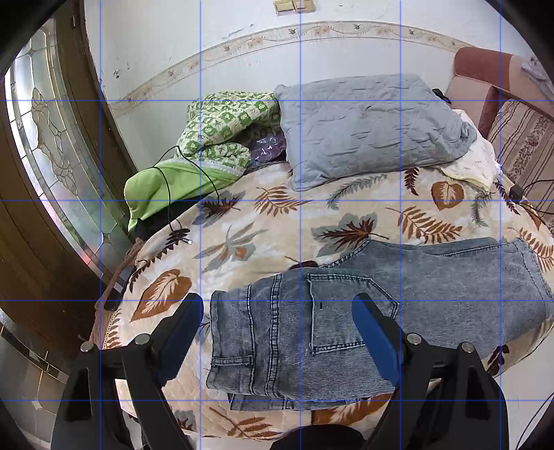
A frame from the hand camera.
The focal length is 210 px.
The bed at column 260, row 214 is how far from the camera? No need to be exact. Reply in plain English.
52cm or so.
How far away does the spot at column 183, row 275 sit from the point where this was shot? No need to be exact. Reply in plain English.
The spot at column 183, row 275 sits about 42cm away.
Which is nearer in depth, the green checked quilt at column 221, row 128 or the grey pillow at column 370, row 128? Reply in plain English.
The grey pillow is in front.
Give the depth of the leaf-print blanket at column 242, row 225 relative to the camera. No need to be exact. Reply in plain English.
52cm or so.
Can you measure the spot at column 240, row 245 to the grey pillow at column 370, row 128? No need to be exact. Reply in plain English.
47cm or so.
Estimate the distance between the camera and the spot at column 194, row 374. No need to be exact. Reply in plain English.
Maybe 26cm.
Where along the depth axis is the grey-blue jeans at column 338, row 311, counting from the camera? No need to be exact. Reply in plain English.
25cm or so.
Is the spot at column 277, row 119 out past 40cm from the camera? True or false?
true
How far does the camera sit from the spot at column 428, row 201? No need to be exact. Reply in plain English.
About 43cm from the camera.
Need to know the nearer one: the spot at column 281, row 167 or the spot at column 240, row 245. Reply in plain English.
The spot at column 240, row 245 is nearer.
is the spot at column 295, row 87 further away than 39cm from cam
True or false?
true
